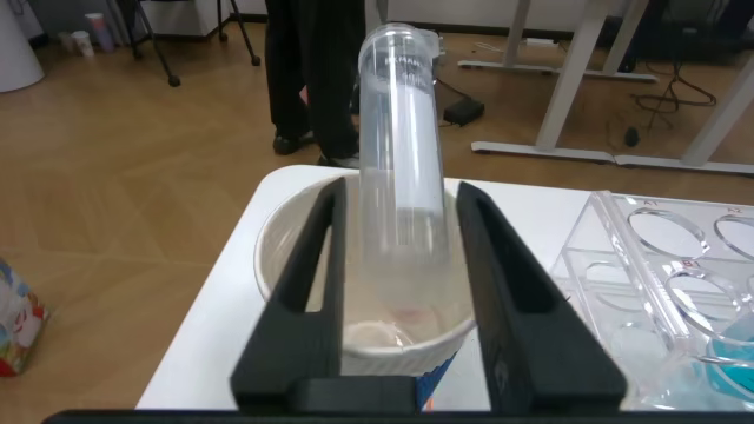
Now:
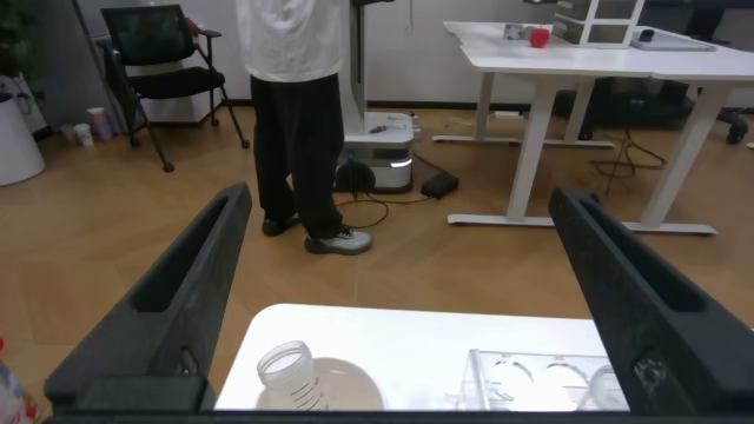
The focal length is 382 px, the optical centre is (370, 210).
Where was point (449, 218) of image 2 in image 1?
[473, 145]
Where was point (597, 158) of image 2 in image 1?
[638, 92]
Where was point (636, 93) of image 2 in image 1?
[690, 21]
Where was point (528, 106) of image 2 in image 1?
[569, 33]
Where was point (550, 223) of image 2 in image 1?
[583, 156]
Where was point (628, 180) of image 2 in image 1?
[670, 116]
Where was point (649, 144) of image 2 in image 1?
[697, 79]
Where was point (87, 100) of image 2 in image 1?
[85, 6]
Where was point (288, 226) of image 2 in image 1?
[300, 146]
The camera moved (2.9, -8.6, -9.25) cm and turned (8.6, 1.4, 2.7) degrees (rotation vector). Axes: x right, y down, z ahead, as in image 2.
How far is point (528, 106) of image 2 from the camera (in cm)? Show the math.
In image 1: (569, 33)
Lens distortion: small
Without the rotation = (569, 33) rotated by (-8.6, -1.4, -2.7) degrees = (540, 92)
Parallax in y = 92 - 106 = -14 px
Pixels from centre = 92 - 210 = -118 px
Depth = (focal length · move down - pixels from centre · move ahead) / parallax = (382 · (-8.6) - (-118) · (-9.25)) / (-14) = (-3285.2 - 1091.5) / (-14) = -4376.7 / (-14) = 312.6 cm
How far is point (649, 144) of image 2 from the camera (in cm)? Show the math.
In image 1: (697, 79)
Lens distortion: small
Without the rotation = (697, 79) rotated by (-8.6, -1.4, -2.7) degrees = (664, 128)
Parallax in y = 128 - 144 = -16 px
Pixels from centre = 128 - 210 = -82 px
Depth = (focal length · move down - pixels from centre · move ahead) / parallax = (382 · (-8.6) - (-82) · (-9.25)) / (-16) = (-3285.2 - 758.5) / (-16) = -4043.7 / (-16) = 252.7 cm
